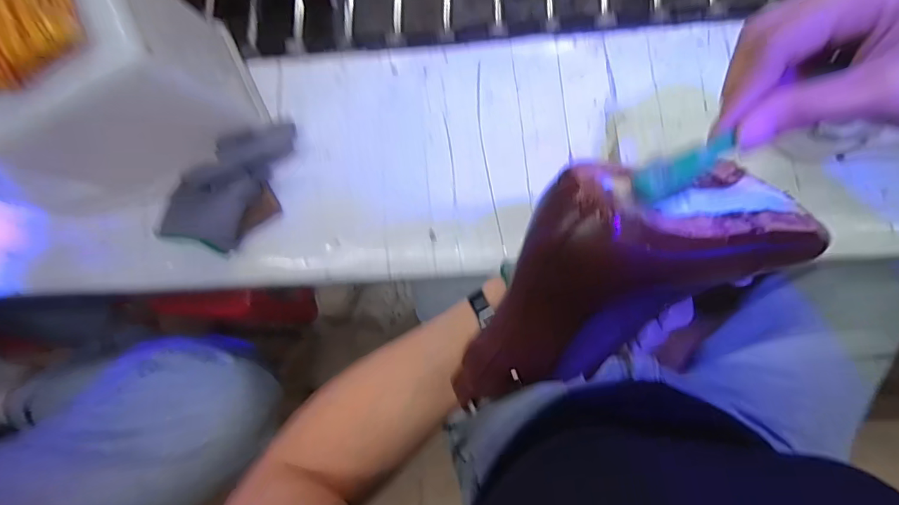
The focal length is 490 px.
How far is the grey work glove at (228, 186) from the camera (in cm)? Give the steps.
Edge pixels: (286, 119), (210, 249)
True size ≈ 14.8 cm
Size in pixels = sqrt((286 - 210)^2 + (249 - 119)^2) = 151 px
Distance from the camera = focal length * true size / size in pixels = 490 * 14.8 / 151 = 48.0 cm
